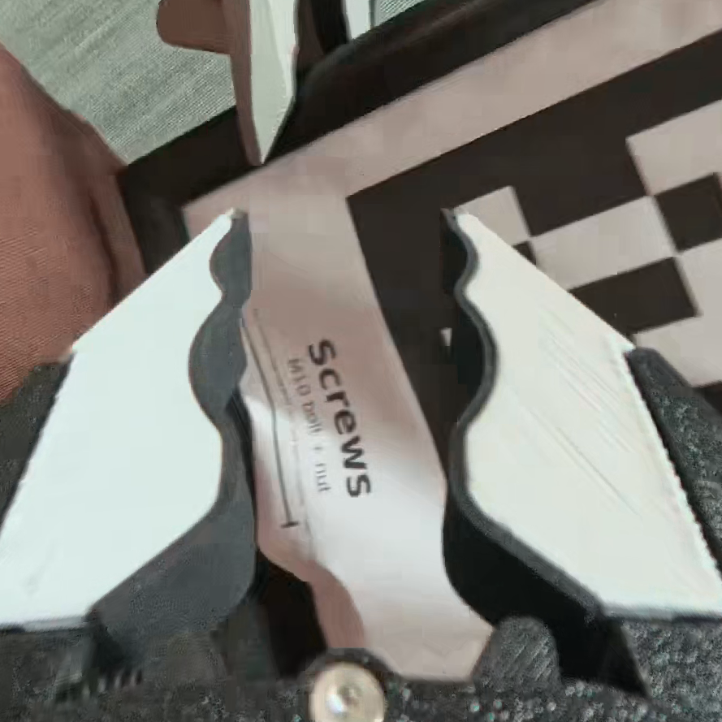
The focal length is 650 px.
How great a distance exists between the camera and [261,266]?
243mm

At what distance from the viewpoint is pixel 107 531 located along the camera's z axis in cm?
7.1

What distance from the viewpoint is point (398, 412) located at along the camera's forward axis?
0.755 feet

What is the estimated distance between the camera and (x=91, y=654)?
0.207 feet

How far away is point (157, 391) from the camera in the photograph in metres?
0.09
